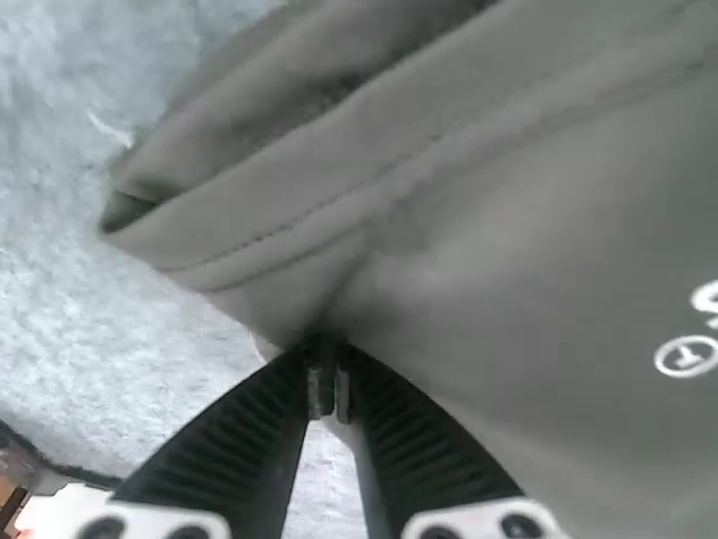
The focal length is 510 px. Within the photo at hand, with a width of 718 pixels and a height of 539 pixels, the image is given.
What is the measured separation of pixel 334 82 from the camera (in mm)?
92

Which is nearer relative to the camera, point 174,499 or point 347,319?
point 174,499

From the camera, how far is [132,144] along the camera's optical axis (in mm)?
112

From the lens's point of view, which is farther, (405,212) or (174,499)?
(405,212)

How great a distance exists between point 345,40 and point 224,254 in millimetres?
57

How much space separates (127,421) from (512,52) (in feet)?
0.599

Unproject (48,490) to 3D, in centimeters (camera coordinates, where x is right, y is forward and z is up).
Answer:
(-14.6, 24.2, -10.4)

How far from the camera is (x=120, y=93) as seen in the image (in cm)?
10.5

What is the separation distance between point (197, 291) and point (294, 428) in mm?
45

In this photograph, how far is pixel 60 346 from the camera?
0.168 metres

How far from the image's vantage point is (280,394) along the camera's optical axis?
10.8 centimetres

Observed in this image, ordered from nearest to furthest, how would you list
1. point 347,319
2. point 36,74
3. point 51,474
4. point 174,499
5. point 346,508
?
point 174,499, point 36,74, point 347,319, point 346,508, point 51,474

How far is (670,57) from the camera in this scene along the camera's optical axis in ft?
0.262

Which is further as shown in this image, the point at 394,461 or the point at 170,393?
the point at 170,393

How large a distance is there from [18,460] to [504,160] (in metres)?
0.244

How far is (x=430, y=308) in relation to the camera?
0.125m

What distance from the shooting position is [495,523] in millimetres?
73

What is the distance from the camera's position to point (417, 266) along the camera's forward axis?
0.118 metres

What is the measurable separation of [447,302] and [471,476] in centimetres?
4.5

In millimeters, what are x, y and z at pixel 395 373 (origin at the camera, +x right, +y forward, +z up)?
(8, 117, -24)

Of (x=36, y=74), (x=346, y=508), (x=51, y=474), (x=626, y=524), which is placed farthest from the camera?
(x=51, y=474)

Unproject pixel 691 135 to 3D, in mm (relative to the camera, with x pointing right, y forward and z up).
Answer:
(58, 88, 23)

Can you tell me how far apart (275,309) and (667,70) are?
0.097 meters
